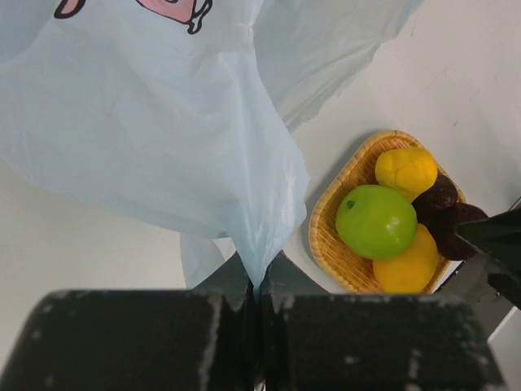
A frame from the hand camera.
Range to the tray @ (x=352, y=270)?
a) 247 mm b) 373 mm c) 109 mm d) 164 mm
b) 373 mm
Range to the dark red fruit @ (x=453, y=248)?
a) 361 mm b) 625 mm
a) 361 mm
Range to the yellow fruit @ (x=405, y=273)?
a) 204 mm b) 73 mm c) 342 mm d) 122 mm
c) 342 mm
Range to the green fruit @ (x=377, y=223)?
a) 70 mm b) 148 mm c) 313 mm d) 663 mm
c) 313 mm
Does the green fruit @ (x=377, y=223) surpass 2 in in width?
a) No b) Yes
b) Yes
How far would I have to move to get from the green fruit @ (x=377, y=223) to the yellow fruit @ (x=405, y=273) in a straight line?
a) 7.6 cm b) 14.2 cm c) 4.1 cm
a) 7.6 cm
